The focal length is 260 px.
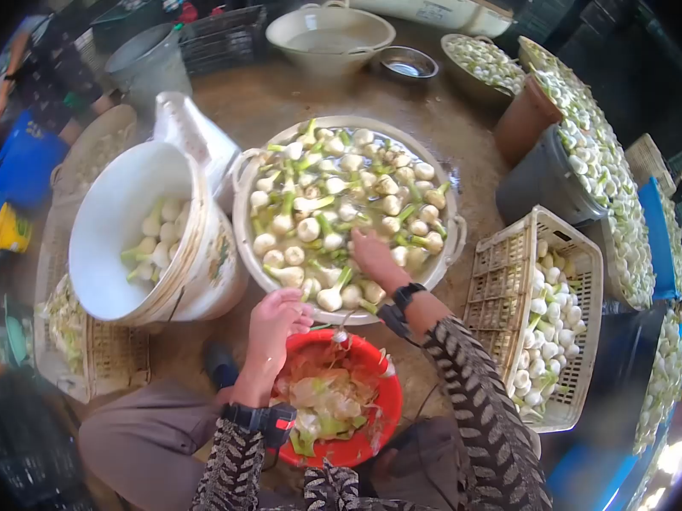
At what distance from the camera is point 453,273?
73.8cm

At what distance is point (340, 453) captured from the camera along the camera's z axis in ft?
1.352

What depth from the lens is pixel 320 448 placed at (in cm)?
44.9

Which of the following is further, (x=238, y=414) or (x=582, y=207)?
(x=582, y=207)

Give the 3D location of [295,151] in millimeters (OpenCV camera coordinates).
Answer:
(-111, -257, 599)

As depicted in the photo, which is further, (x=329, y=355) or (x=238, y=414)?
(x=329, y=355)

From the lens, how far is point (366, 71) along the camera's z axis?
0.879 meters

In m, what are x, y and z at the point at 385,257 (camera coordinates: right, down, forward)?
(0.086, 0.003, 0.500)

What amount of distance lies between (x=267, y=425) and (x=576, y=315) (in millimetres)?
789

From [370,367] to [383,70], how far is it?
1.096 m

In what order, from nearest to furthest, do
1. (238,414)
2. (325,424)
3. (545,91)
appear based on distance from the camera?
(238,414) < (325,424) < (545,91)

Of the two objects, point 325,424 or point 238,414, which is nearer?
point 238,414

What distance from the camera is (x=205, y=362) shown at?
1.898 feet

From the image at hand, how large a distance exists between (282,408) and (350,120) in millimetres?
663

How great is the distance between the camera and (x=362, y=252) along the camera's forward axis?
532 millimetres

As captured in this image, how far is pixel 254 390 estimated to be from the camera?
293mm

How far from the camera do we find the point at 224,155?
530mm

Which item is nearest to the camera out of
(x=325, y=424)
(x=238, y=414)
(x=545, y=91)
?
(x=238, y=414)

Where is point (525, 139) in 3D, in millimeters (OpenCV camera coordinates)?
(604, -390, 635)

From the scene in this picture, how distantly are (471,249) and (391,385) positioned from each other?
53.2cm

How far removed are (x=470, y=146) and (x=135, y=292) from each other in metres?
1.194

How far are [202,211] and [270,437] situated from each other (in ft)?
1.102

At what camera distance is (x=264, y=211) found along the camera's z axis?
578 millimetres
